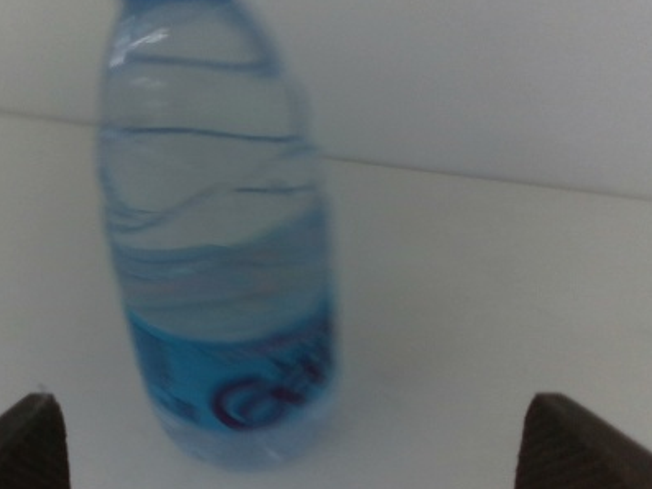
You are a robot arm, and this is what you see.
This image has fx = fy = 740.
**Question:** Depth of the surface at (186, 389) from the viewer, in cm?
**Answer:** It's 21 centimetres away.

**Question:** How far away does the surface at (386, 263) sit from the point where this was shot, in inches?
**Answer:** 13 inches, roughly.

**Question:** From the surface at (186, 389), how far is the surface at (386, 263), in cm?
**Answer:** I'd say 14 centimetres.

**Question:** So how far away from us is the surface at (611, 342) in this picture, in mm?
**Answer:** The surface at (611, 342) sits about 293 millimetres away.

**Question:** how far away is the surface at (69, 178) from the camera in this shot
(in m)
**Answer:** The camera is 0.38 metres from the surface at (69, 178).

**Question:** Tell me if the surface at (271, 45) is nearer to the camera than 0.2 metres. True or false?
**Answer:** false

